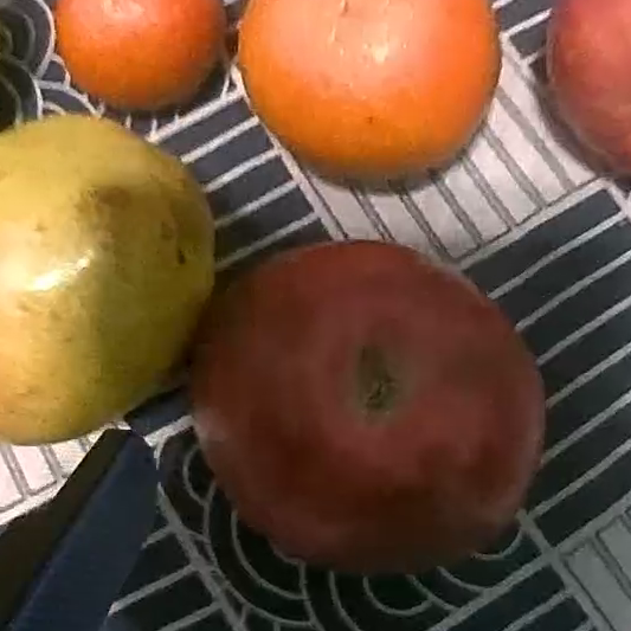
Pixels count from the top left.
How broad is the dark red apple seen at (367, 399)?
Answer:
2.5 inches.
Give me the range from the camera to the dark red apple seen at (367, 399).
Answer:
4.6 inches.
